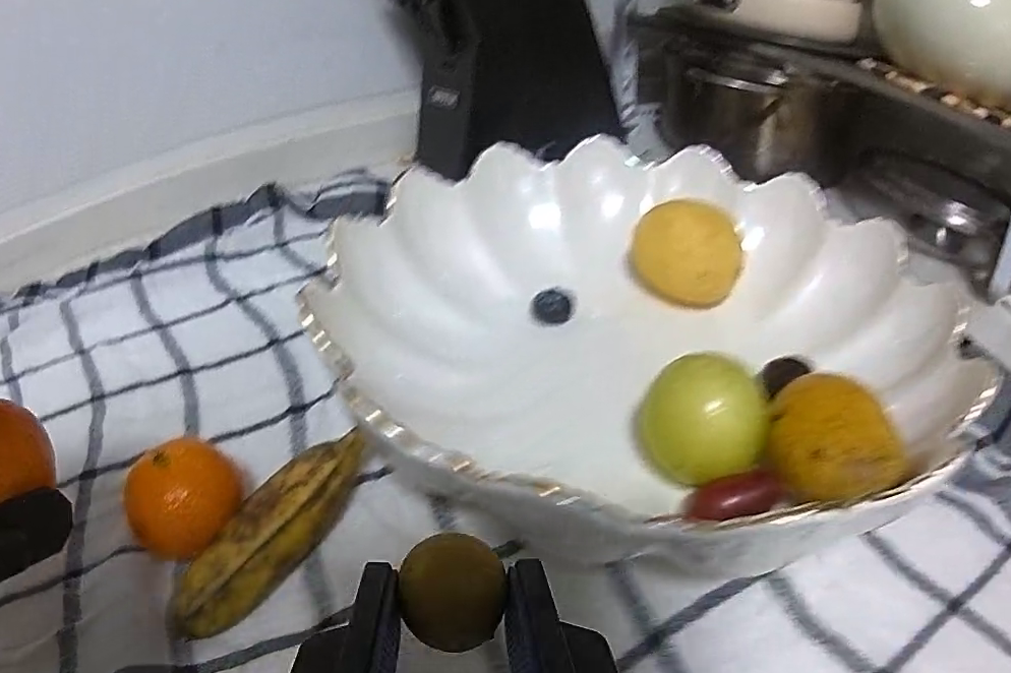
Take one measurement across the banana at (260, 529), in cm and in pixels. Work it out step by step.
True size ≈ 2.8 cm
Opposite edges: (239, 509), (298, 565)
Apparent size = √((298 − 239)² + (565 − 509)²) = 81 px
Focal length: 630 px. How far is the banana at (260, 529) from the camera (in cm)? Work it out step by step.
Distance from the camera = focal length × true size ÷ apparent size = 630 × 2.8 ÷ 81 = 21.8 cm
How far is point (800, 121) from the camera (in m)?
0.424
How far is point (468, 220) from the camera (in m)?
0.328
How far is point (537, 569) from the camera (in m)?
0.114
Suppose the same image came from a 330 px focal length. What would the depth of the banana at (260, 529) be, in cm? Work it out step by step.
Distance from the camera = focal length × true size ÷ apparent size = 330 × 2.8 ÷ 81 = 11.4 cm
